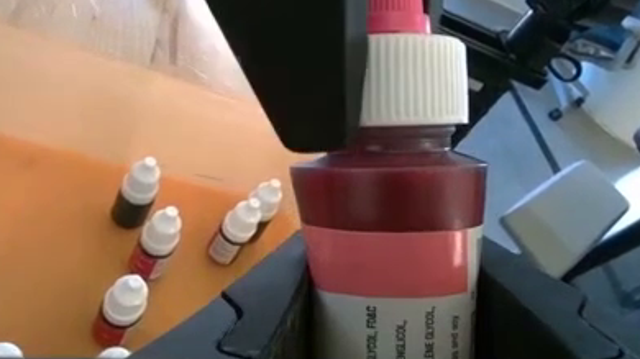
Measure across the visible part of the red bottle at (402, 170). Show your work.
Real size ≈ 3.0 cm
Opposite edges: (292, 169), (484, 171)
Size in pixels = √((484 - 292)² + (171 - 169)²) = 192 px
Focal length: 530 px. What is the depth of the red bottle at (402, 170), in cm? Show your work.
Distance = focal length · real size / size in pixels = 530 · 3.0 / 192 = 8.3 cm
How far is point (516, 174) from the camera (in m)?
2.256
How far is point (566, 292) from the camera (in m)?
0.074
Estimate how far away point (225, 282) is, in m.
0.297
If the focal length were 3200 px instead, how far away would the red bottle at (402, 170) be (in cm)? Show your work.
Distance = focal length · real size / size in pixels = 3200 · 3.0 / 192 = 50.0 cm
